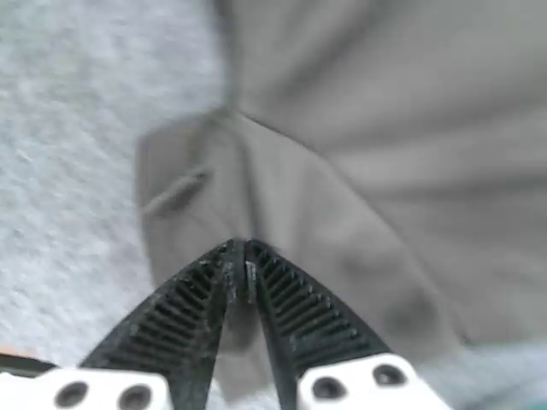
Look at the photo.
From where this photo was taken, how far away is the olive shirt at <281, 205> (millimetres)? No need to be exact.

135 mm

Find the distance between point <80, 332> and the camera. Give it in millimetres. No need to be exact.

161 mm

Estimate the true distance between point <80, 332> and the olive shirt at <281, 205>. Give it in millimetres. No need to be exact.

101 mm

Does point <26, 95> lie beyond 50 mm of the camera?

Yes

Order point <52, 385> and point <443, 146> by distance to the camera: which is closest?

Point <52, 385>

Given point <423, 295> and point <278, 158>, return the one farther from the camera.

Point <423, 295>

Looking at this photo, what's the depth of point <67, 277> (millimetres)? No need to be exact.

149 mm

